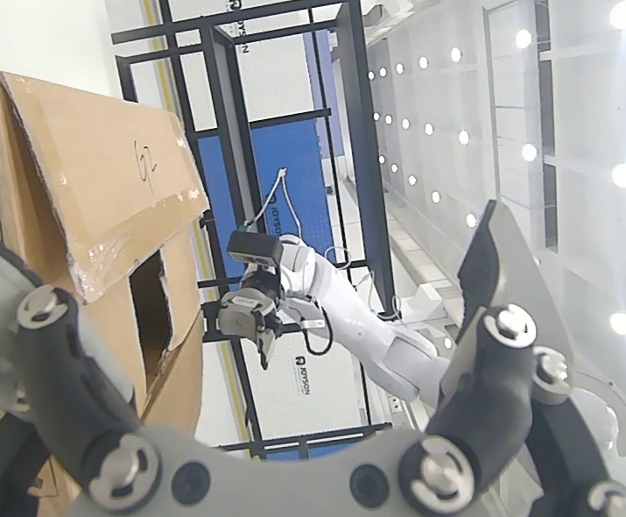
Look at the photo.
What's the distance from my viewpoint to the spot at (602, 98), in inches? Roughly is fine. 168 in
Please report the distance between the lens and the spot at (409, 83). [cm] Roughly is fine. 663 cm
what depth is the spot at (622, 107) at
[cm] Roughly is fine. 414 cm
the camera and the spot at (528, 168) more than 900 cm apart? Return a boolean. False
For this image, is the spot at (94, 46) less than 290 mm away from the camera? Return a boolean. False
